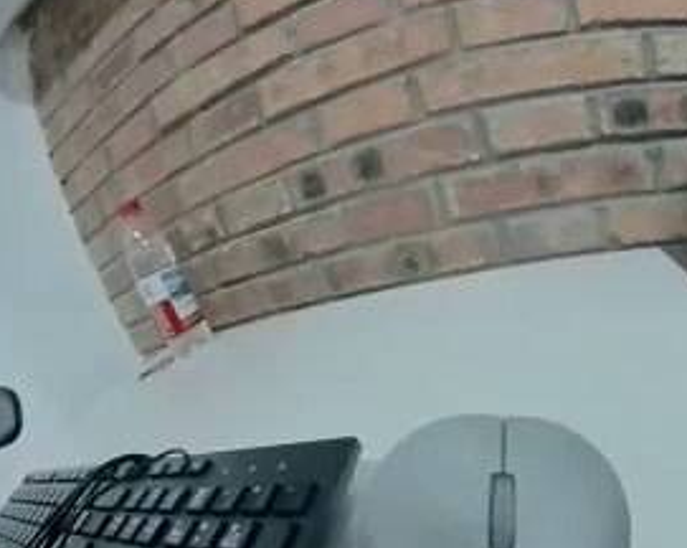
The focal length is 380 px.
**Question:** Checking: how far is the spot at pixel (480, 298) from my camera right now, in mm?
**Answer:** Approximately 368mm.

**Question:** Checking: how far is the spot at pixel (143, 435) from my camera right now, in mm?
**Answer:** Approximately 388mm.

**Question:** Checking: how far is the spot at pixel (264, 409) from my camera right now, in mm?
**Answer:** Approximately 315mm.

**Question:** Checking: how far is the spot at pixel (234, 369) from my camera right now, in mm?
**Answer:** Approximately 452mm.

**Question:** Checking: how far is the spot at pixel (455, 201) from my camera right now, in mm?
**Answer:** Approximately 450mm.

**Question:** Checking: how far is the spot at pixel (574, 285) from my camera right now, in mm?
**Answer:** Approximately 317mm.

